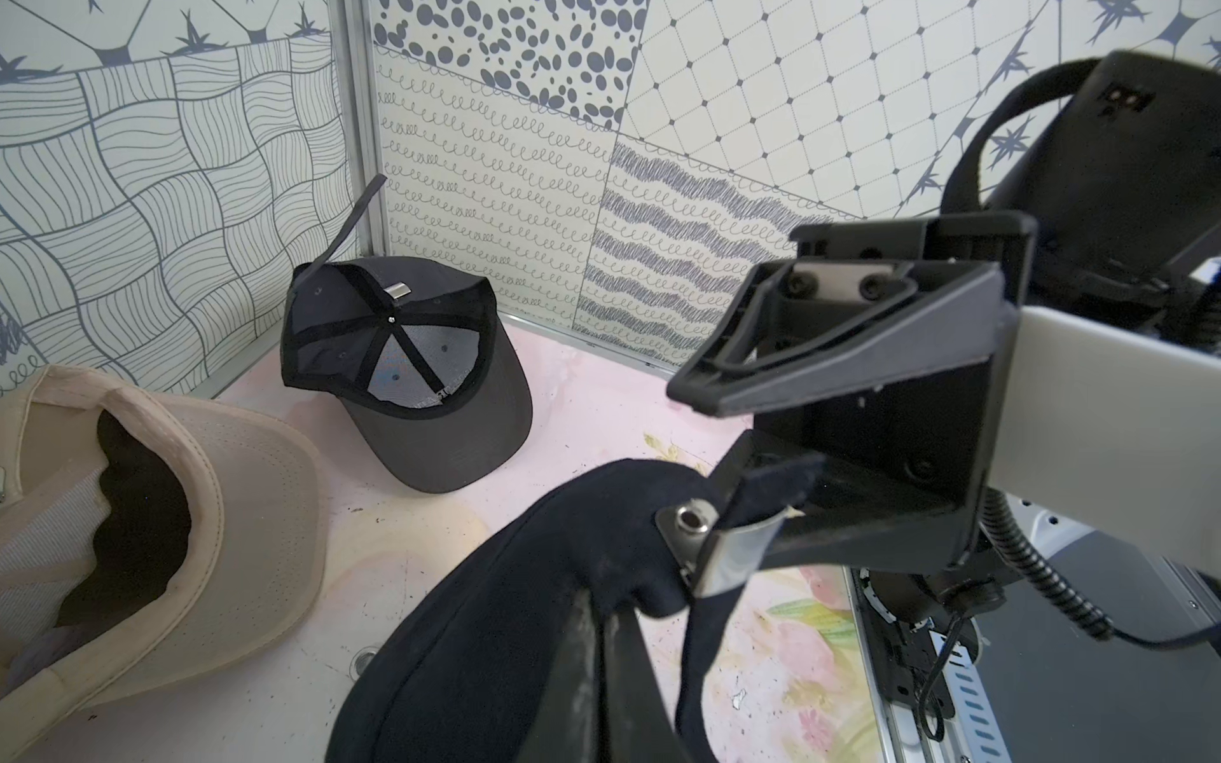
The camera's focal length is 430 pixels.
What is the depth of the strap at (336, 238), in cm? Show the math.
Actual size ≈ 13.0 cm
Edges: (294, 294), (384, 176)
Size in the image = √((384 - 294)² + (294 - 176)²) = 148 px
Depth = focal length × actual size / size in the image = 430 × 13.0 / 148 = 37.8 cm
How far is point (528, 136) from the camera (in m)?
0.557
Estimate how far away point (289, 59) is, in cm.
46.1
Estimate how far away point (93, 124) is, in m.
0.315
